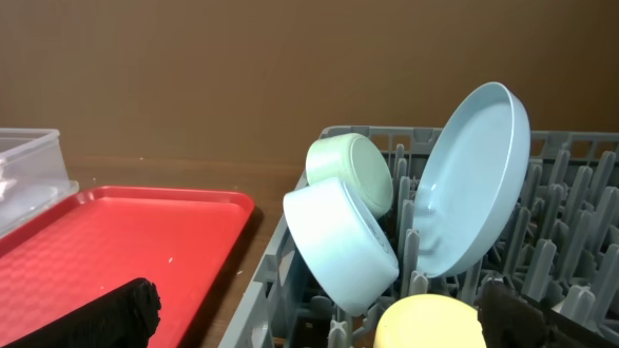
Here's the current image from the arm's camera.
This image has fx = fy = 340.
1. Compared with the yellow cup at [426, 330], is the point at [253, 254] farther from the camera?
Yes.
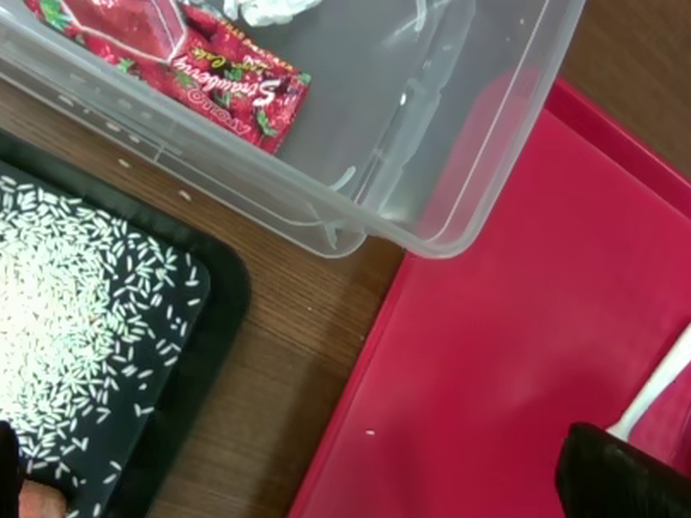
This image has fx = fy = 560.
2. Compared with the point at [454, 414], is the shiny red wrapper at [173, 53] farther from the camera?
No.
